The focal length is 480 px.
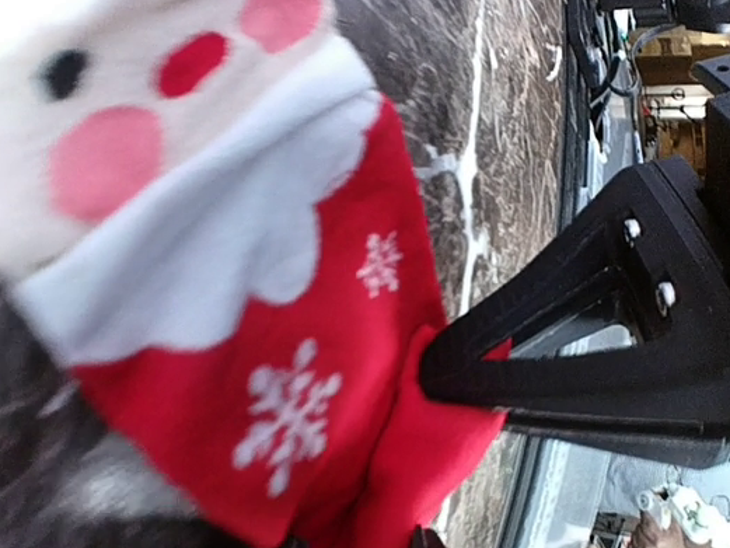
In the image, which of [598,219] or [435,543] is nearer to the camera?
[435,543]

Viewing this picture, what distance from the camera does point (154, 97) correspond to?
0.204ft

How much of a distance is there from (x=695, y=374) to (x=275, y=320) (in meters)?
0.08

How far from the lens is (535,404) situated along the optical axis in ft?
0.32

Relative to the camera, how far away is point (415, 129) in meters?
0.13

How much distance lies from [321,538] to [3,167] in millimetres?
94

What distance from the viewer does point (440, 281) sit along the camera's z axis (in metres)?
0.14

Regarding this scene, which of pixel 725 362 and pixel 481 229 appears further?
pixel 481 229

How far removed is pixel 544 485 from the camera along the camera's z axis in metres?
0.27

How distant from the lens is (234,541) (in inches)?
3.20

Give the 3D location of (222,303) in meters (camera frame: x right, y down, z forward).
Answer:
(-0.022, 0.004, 0.072)

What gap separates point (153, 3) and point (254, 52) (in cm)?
2.0

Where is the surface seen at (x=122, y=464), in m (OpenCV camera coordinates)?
(-0.037, 0.029, 0.063)

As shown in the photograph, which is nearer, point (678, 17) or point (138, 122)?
point (138, 122)

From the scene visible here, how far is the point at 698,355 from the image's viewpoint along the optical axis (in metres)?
0.08

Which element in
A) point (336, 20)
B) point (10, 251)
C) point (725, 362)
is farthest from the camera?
point (336, 20)

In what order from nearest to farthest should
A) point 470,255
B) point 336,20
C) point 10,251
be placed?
point 10,251
point 336,20
point 470,255

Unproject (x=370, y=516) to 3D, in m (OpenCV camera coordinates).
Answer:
(0.002, 0.052, 0.095)

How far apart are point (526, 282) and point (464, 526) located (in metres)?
0.12

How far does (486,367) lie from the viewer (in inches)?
4.24

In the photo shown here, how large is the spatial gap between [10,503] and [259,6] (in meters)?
0.09

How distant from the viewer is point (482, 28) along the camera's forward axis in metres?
0.17

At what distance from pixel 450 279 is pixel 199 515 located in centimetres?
10.0
